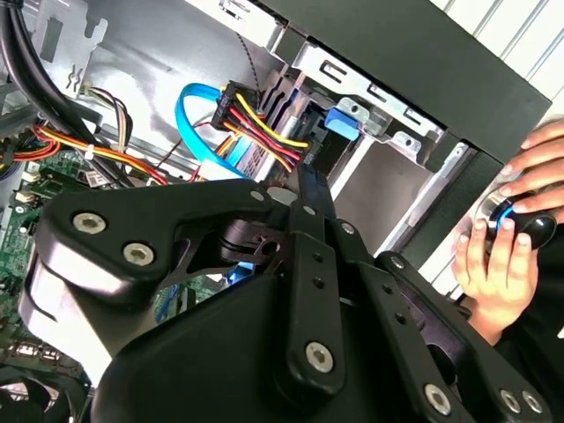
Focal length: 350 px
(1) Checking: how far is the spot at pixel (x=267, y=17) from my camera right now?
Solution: 135 millimetres.
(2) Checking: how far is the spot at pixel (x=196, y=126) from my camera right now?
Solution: 312 millimetres.
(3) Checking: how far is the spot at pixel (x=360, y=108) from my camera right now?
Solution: 166 millimetres.
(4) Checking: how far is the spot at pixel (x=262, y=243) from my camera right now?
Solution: 114 millimetres.
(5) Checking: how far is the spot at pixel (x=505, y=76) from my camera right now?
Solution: 155 millimetres.
